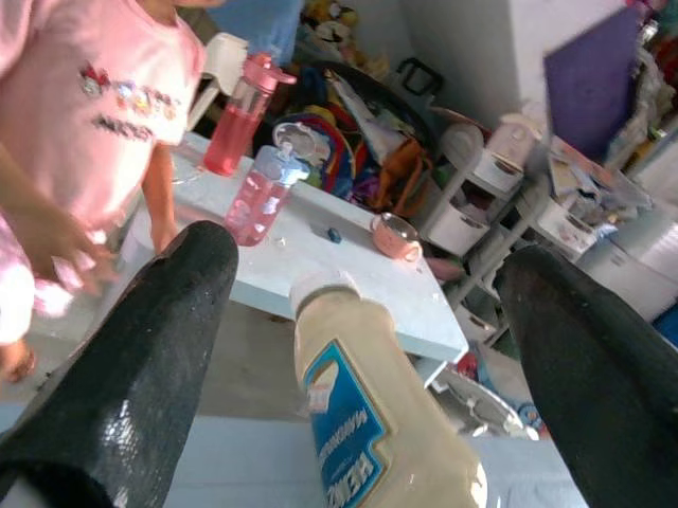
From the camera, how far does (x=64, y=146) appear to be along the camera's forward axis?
24.86 inches

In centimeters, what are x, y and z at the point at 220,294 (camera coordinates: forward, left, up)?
(8.7, 2.4, -1.0)

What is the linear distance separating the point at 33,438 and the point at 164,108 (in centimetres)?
73.4

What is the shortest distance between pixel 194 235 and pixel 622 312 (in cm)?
8.0

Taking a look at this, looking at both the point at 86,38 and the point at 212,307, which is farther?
the point at 86,38

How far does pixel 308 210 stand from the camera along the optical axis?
104.7 cm

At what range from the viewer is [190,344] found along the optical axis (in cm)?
7.3

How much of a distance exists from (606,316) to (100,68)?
0.72 meters

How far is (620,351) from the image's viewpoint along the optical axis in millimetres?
66

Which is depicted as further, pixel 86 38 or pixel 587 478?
pixel 86 38

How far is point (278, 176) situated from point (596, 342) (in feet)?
2.19

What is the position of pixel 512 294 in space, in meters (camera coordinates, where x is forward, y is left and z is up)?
(0.096, -0.039, -0.011)

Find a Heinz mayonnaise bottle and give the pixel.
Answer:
[366, 422]

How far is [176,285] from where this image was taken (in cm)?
7.4

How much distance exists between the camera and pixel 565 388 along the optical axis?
78mm

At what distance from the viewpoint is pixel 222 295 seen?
0.09 metres

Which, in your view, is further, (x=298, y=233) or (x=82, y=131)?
(x=298, y=233)

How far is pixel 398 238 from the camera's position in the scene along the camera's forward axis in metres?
1.06
